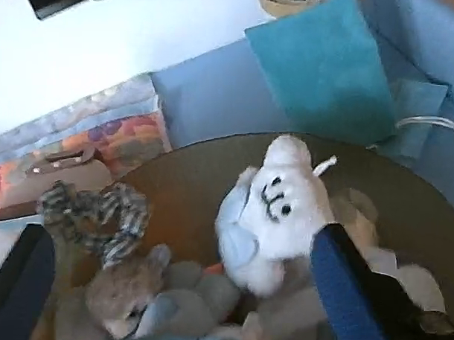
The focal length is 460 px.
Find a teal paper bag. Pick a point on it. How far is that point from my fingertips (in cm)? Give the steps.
Where the fingertips would meet: pixel (183, 238), depth ≈ 12.9 cm
Teal paper bag: pixel (317, 56), depth ≈ 35.8 cm
Forward = object depth − fingertip depth = 35.8 − 12.9 = 22.9 cm
Right of the fingertips ≈ 11.0 cm
Down from the fingertips ≈ -8.1 cm
Distance = √(forward² + right² + down²) = √(22.9² + 11.0² + (-8.1)²) = 26.7 cm
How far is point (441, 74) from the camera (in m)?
0.384
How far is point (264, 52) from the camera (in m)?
0.373
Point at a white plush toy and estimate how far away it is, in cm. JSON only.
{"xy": [276, 207], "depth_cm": 24.0}
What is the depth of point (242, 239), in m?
0.257
